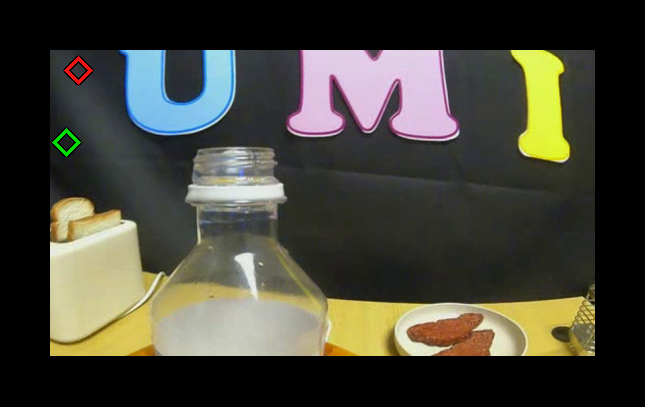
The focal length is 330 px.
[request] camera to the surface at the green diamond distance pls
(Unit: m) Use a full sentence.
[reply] The estimated depth of the surface at the green diamond from the camera is 0.675 metres.
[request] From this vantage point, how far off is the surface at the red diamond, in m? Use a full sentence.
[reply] The camera sees the surface at the red diamond at a depth of 0.646 metres.
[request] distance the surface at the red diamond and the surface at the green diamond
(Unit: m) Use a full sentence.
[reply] The distance separating the surface at the red diamond and the surface at the green diamond is roughly 0.231 metres.
